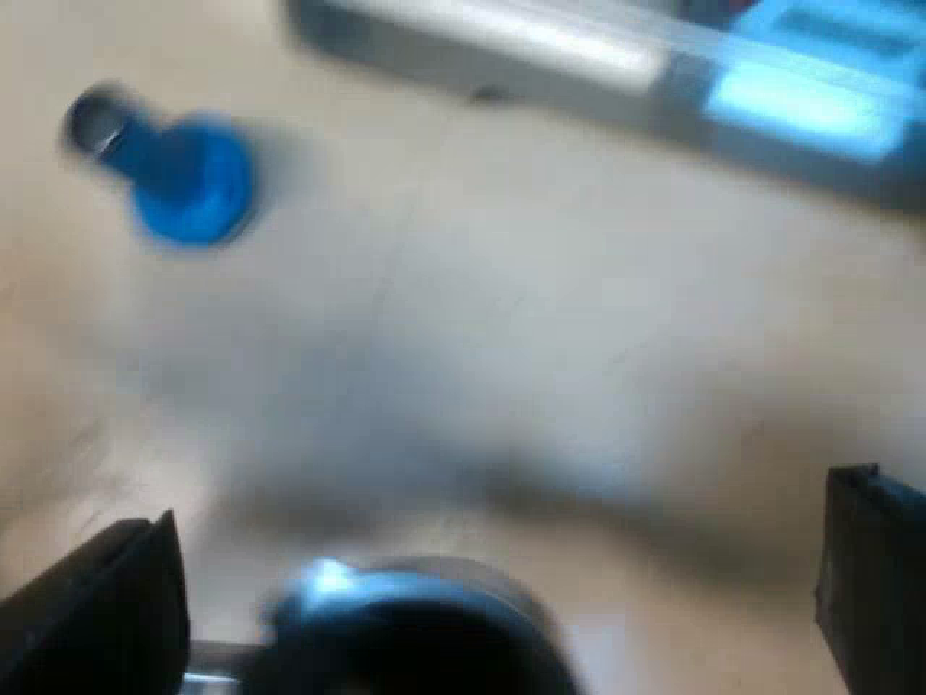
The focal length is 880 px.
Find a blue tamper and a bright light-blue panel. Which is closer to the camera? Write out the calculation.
Blue tamper: pixel (181, 174), depth ≈ 31.6 cm
Bright light-blue panel: pixel (796, 94), depth ≈ 25.7 cm
Compare the depths: 25.7 < 31.6
Closer: bright light-blue panel
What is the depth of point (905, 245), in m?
0.30
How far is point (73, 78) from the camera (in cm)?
37.0
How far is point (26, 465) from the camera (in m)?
0.35
